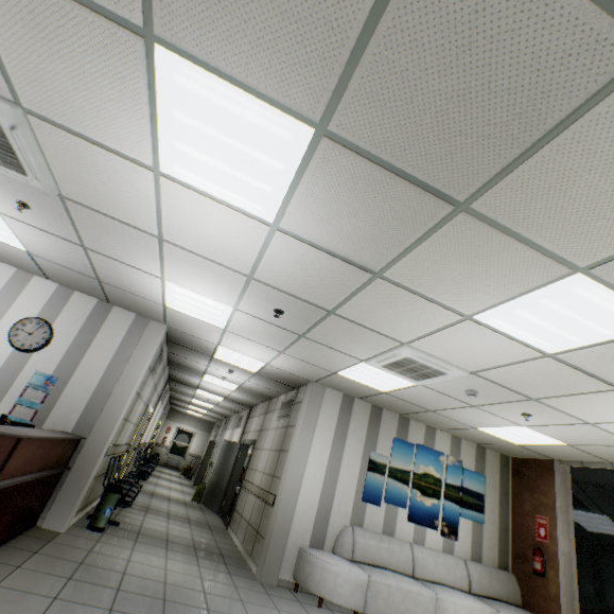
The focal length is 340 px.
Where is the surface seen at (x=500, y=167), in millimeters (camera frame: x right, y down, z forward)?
(1050, -763, 1887)

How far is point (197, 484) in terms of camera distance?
51.7 feet

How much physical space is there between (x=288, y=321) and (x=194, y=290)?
130cm

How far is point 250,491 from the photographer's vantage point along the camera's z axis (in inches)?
299

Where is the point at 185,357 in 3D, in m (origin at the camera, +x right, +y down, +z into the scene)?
(-2.90, 1.21, 7.96)

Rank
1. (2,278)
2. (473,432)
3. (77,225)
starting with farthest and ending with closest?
1. (473,432)
2. (2,278)
3. (77,225)

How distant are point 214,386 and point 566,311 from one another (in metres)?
9.22

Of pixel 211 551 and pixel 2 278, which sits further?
pixel 211 551

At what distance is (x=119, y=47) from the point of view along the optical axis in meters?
1.85

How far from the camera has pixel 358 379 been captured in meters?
5.79

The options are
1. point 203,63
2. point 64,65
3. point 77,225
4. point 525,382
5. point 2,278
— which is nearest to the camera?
point 203,63

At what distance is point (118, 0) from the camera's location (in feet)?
5.41

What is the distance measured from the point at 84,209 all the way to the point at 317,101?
2.80 m

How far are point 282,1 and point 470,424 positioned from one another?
22.3 ft

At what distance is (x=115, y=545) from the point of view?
4.77m

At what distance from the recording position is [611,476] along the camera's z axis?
6.11m

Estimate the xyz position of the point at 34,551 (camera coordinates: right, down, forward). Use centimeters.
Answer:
(-311, 279, 376)

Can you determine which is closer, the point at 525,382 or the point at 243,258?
the point at 243,258

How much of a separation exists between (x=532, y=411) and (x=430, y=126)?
15.6 ft

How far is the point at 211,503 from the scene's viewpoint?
10.3 metres

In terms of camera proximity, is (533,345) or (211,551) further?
(211,551)

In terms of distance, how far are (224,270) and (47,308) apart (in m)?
3.87

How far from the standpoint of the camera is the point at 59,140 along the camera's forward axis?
103 inches
